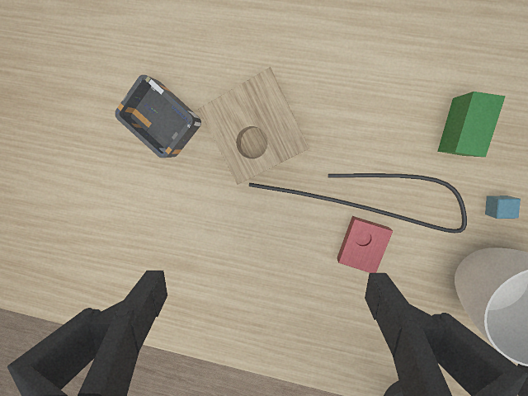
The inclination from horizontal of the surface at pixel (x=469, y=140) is 0 degrees.
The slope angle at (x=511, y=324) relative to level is 77 degrees.
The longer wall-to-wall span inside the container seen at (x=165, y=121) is 3.0 inches.
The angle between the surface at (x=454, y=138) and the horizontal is 89 degrees.
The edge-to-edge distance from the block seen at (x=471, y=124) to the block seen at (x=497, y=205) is 2.2 inches.
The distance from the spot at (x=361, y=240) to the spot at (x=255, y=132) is 7.6 inches.
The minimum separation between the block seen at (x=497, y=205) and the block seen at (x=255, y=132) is 8.8 inches.
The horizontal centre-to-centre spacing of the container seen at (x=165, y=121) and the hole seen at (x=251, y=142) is 5.1 inches.
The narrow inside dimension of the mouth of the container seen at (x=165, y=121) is 2.2 inches.
